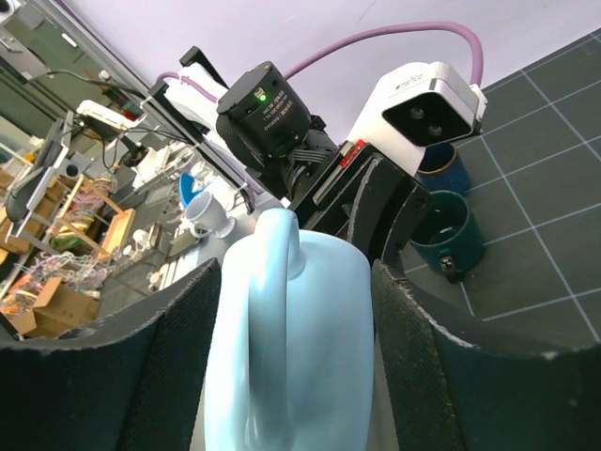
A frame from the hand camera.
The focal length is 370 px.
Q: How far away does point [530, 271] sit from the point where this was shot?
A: 45.1 cm
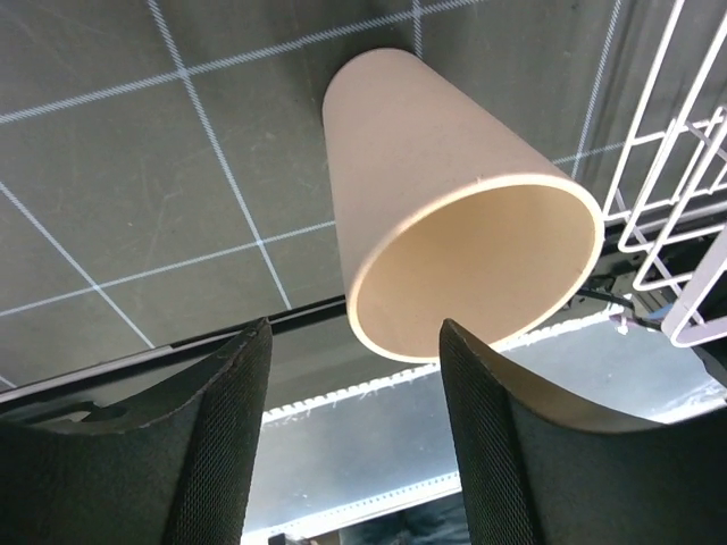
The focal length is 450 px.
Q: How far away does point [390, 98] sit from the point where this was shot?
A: 16.4 cm
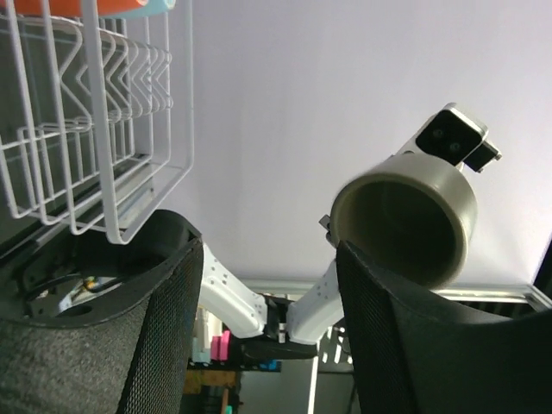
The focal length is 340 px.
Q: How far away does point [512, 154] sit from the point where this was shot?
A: 69.4 cm
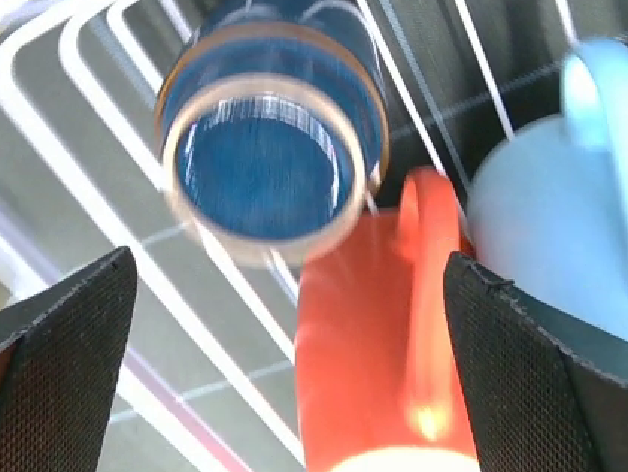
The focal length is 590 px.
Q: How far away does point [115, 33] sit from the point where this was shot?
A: 22.6 cm
